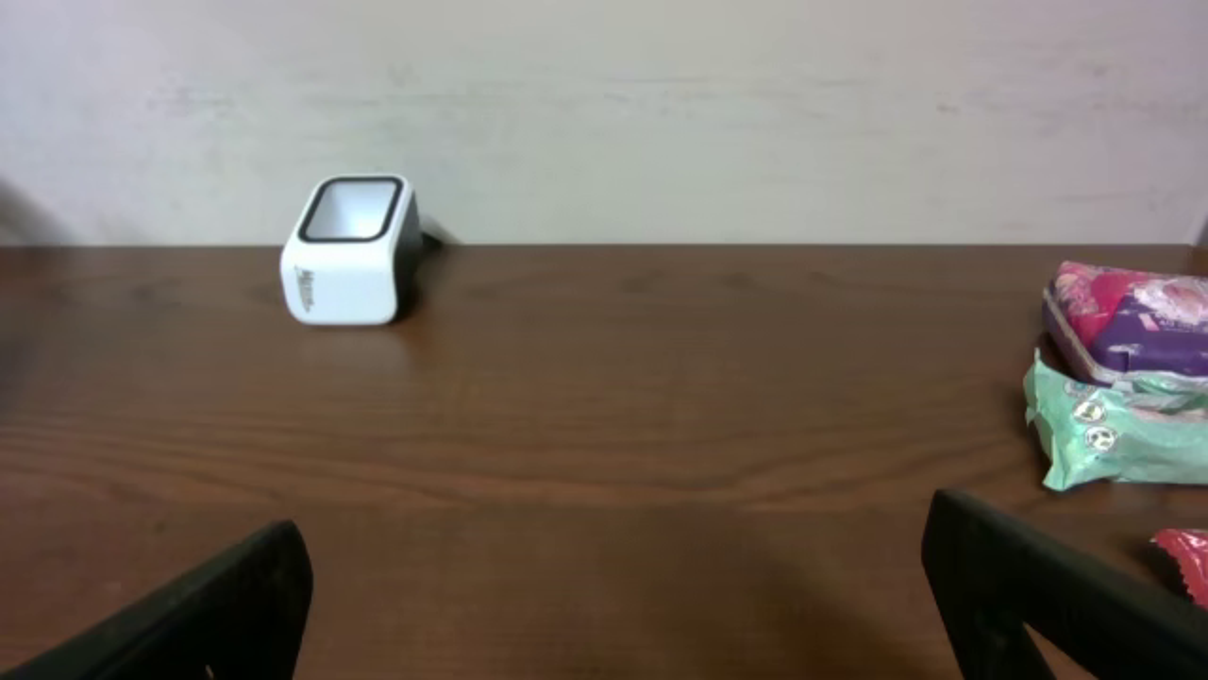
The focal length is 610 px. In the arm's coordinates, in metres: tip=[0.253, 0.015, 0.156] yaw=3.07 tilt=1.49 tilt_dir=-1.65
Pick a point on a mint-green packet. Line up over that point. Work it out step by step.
Mint-green packet: at (1114, 420)
Spot straight below the gripper: below the image
Error right in the image ≈ 0.267 m
Error up in the image ≈ 0.190 m
Image right, in the arm's axes = (cos(yaw), sin(yaw)) = (cos(3.07), sin(3.07)) = (-0.997, 0.072)
Image up, in the arm's axes = (-sin(yaw), cos(yaw)) = (-0.072, -0.997)
Move = error right * image right + error up * image up = 0.267 * (-0.997, 0.072) + 0.190 * (-0.072, -0.997) = (-0.280, -0.170) m
Target = tip + move = (0.253, 0.015) + (-0.280, -0.170) = (-0.027, -0.155) m
Distance to move = sqrt((-0.280)^2 + (-0.170)^2) = 0.328 m
Lined up before moving (within 0.02 m)? 0.328 >= 0.02, so no
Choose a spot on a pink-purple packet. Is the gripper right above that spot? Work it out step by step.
Pink-purple packet: at (1129, 316)
Spot straight below the gripper: below the image
Error right in the image ≈ 0.321 m
Error up in the image ≈ 0.263 m
Image right, in the arm's axes = (cos(yaw), sin(yaw)) = (cos(3.07), sin(3.07)) = (-0.997, 0.072)
Image up, in the arm's axes = (-sin(yaw), cos(yaw)) = (-0.072, -0.997)
Move = error right * image right + error up * image up = 0.321 * (-0.997, 0.072) + 0.263 * (-0.072, -0.997) = (-0.339, -0.239) m
Target = tip + move = (0.253, 0.015) + (-0.339, -0.239) = (-0.086, -0.224) m
Distance to move = sqrt((-0.339)^2 + (-0.239)^2) = 0.415 m
Lined up (within 0.02 m)? 0.415 >= 0.02, so no
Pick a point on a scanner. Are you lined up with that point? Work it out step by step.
Scanner: at (350, 254)
Spot straight below the gripper: below the image
Error right in the image ≈ -0.186 m
Error up in the image ≈ 0.362 m
Image right, in the arm's axes = (cos(yaw), sin(yaw)) = (cos(3.07), sin(3.07)) = (-0.997, 0.072)
Image up, in the arm's axes = (-sin(yaw), cos(yaw)) = (-0.072, -0.997)
Move = error right * image right + error up * image up = -0.186 * (-0.997, 0.072) + 0.362 * (-0.072, -0.997) = (0.159, -0.374) m
Target = tip + move = (0.253, 0.015) + (0.159, -0.374) = (0.412, -0.359) m
Distance to move = sqrt(0.159^2 + (-0.374)^2) = 0.406 m
Lined up (within 0.02 m)? 0.406 >= 0.02, so no
